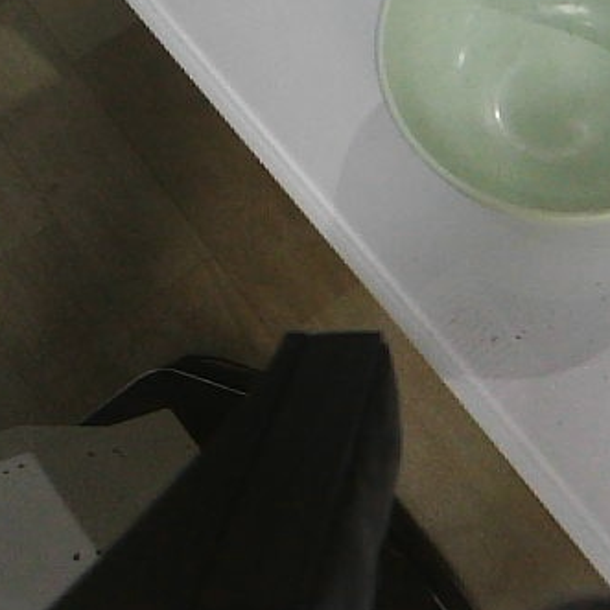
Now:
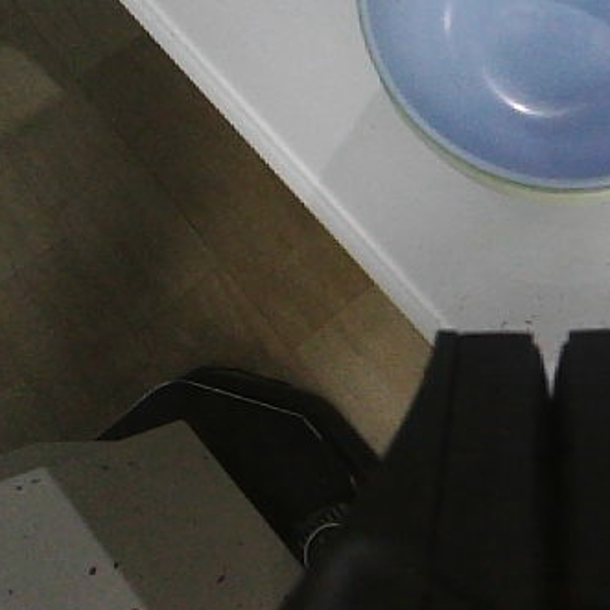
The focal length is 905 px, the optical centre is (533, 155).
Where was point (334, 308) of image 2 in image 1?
[322, 302]
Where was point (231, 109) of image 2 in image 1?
[235, 117]
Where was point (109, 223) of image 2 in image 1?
[101, 209]
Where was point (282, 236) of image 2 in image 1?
[273, 229]
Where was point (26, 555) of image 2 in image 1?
[11, 540]
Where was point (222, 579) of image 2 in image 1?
hidden
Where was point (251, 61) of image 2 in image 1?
[256, 70]
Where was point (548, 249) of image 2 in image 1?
[540, 267]
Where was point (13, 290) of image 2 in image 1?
[2, 272]
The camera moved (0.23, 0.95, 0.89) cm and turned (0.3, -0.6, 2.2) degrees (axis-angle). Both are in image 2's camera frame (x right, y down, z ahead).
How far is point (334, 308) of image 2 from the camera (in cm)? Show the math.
Same point in image 1: (322, 302)
Lens distortion: small
With the camera's turn undone = (322, 302) rotated by (-0.3, 0.6, -2.2) degrees = (338, 314)
Shift in y = 314 - 308 = 6 px, too small to triangulate
Depth ≈ 108.3 cm
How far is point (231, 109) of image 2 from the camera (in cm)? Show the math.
Same point in image 1: (235, 117)
Lens distortion: small
With the camera's turn undone = (235, 117) rotated by (-0.3, 0.6, -2.2) degrees = (244, 133)
Shift in y = 133 - 109 = 24 px
Pixels from centre = 133 - 155 = -22 px
Depth = (focal length · move down - pixels from centre · move ahead) / shift = (905 · 0.95 - (-22) · 0.89) / 24 = (859.75 - (-19.58)) / 24 = 879.33 / 24 = 36.6 cm
